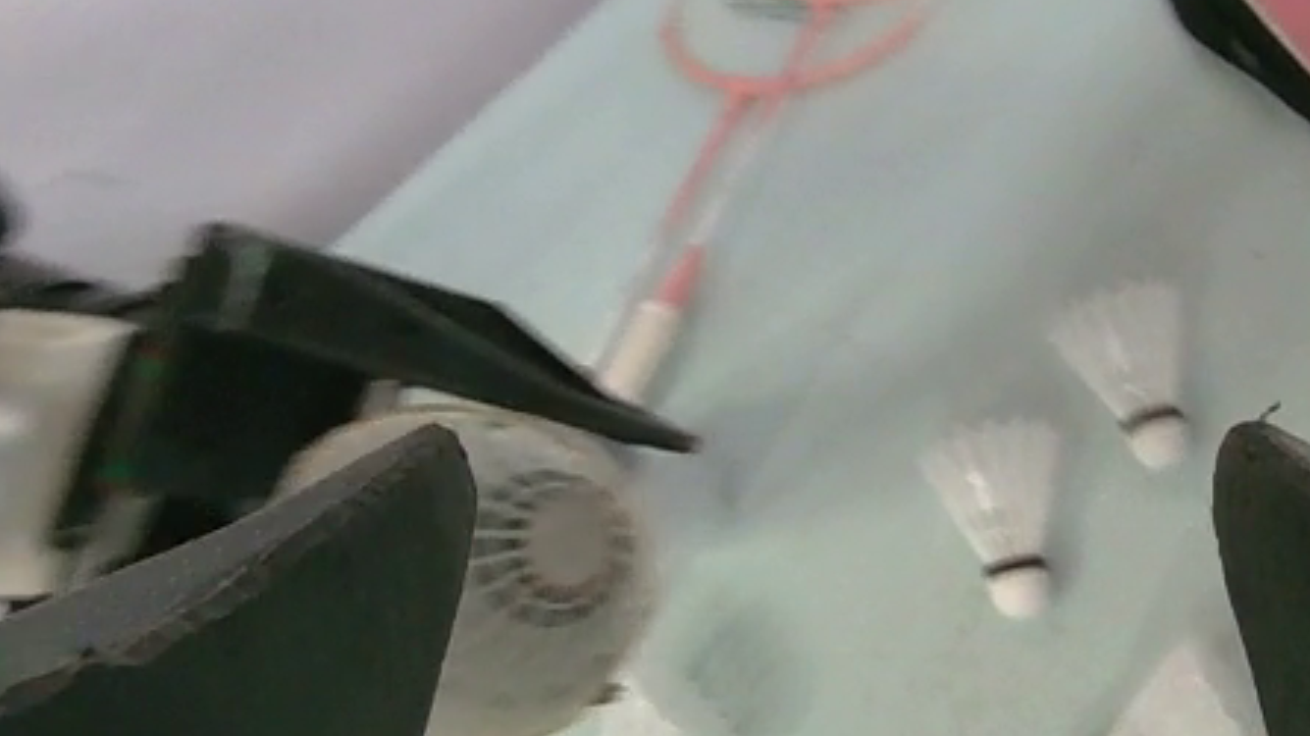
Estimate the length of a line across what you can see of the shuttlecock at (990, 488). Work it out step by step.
Physical size ≈ 7.3 cm
Opposite edges: (990, 422), (990, 596)
Size in pixels = 596 − 422 = 174 px
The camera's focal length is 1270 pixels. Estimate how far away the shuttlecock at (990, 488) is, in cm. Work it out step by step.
Distance from the camera = focal length × physical size / size in pixels = 1270 × 7.3 / 174 = 53.3 cm
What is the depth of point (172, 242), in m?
0.813
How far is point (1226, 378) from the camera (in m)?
0.583
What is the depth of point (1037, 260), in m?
0.655
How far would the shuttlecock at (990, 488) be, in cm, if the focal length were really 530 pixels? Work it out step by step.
Distance from the camera = focal length × physical size / size in pixels = 530 × 7.3 / 174 = 22.2 cm
